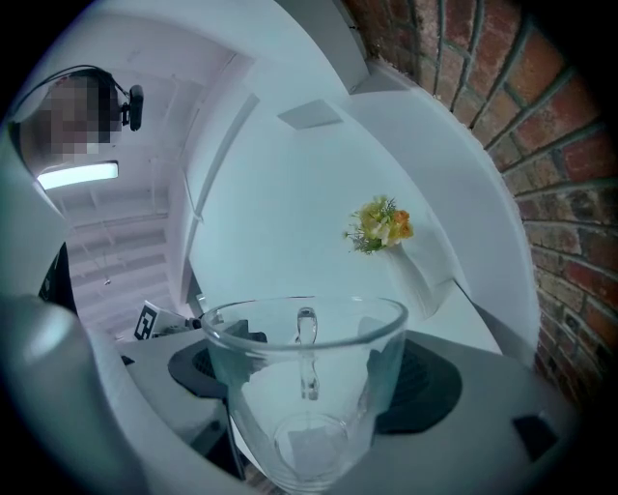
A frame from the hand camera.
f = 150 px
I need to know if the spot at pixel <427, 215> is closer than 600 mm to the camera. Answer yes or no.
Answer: Yes
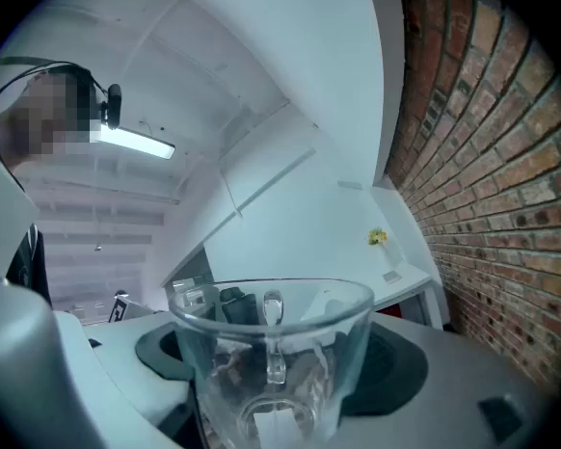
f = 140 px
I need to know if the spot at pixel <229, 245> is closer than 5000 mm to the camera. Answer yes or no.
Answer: Yes
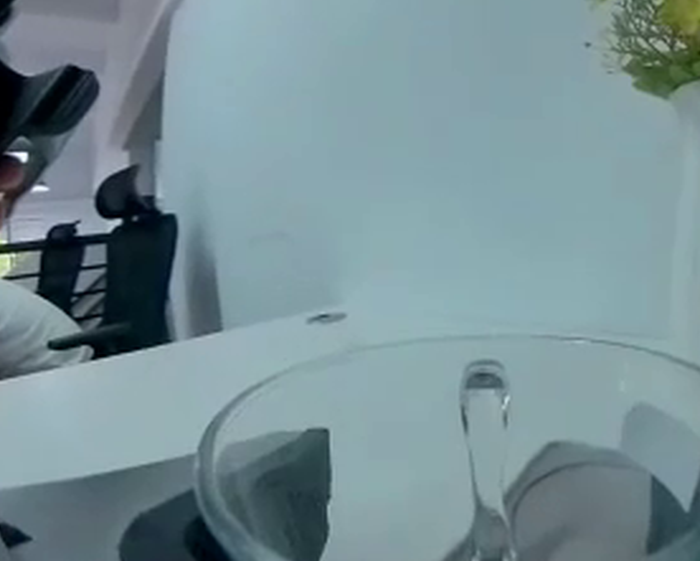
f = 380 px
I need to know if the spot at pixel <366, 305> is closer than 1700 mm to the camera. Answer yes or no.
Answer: Yes
